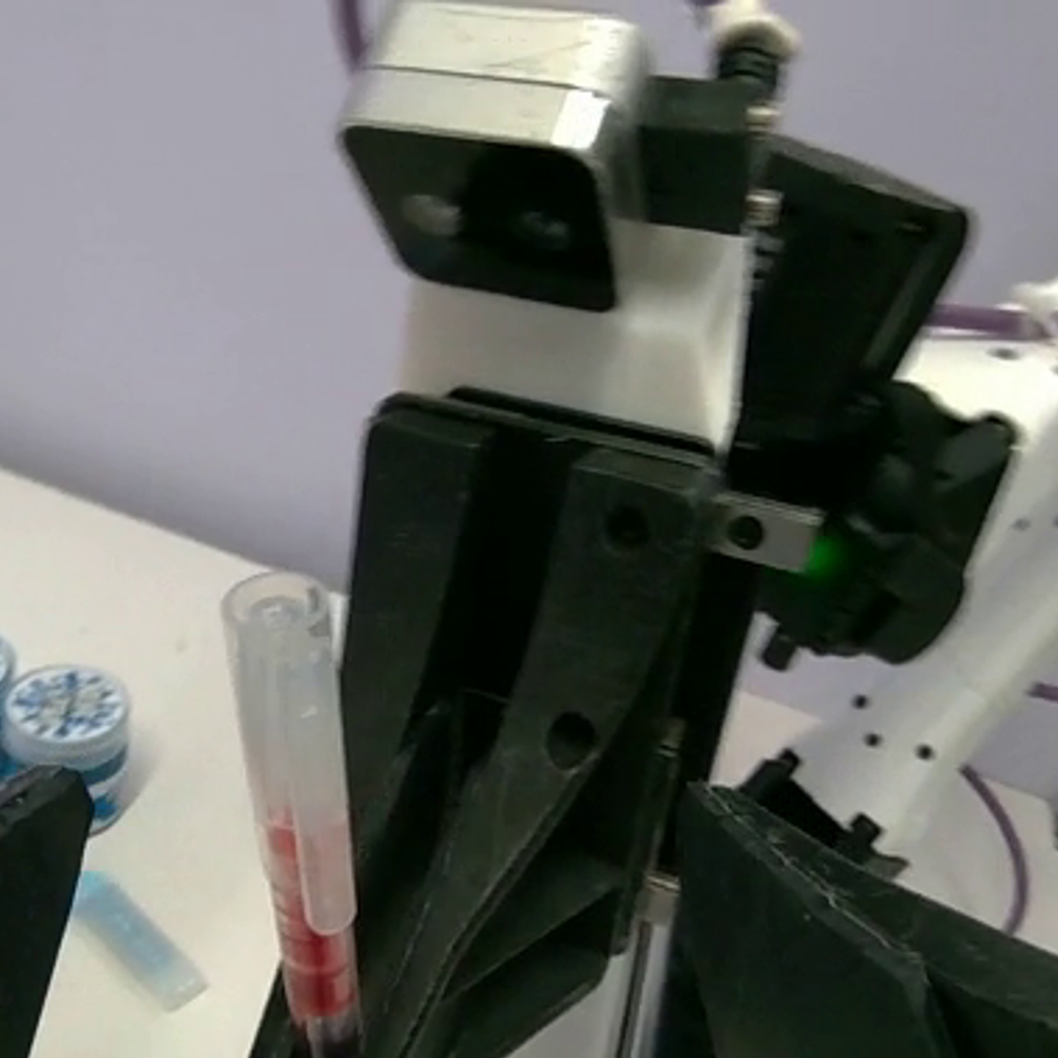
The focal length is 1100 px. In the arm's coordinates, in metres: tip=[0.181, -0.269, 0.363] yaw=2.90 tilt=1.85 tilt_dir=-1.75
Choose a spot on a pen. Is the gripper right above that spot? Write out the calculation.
Pen: pixel (280, 612)
Where the gripper would land: below the picture
Error right in the picture ≈ -0.016 m
Error up in the picture ≈ -0.018 m, ignoring height (the point only appears above the landing spot because of the viewpoint)
Picture right, in the arm's axes = (cos(yaw), sin(yaw)) = (cos(2.90), sin(2.90)) = (-0.971, 0.239)
Picture up, in the arm's axes = (-sin(yaw), cos(yaw)) = (-0.239, -0.971)
Move = error right × picture right + error up × picture up = -0.016 × (-0.971, 0.239) + (-0.018) × (-0.239, -0.971) = (0.020, 0.014) m
Goal = tip + move = (0.181, -0.269) + (0.020, 0.014) = (0.201, -0.255) m
Distance to move = √(0.020² + 0.014²) = 0.024 m
Lined up (within 0.02 m)? 0.024 ≥ 0.02, so no
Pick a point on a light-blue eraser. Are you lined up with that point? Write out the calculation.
Light-blue eraser: pixel (104, 908)
Where the gripper would land: below the picture
Error right in the picture ≈ -0.086 m
Error up in the picture ≈ 0.267 m
Picture right, in the arm's axes = (cos(yaw), sin(yaw)) = (cos(2.90), sin(2.90)) = (-0.971, 0.239)
Picture up, in the arm's axes = (-sin(yaw), cos(yaw)) = (-0.239, -0.971)
Move = error right × picture right + error up × picture up = -0.086 × (-0.971, 0.239) + 0.267 × (-0.239, -0.971) = (0.020, -0.280) m
Goal = tip + move = (0.181, -0.269) + (0.020, -0.280) = (0.201, -0.549) m
Distance to move = √(0.020² + (-0.280)²) = 0.281 m
Lined up (within 0.02 m)? 0.281 ≥ 0.02, so no
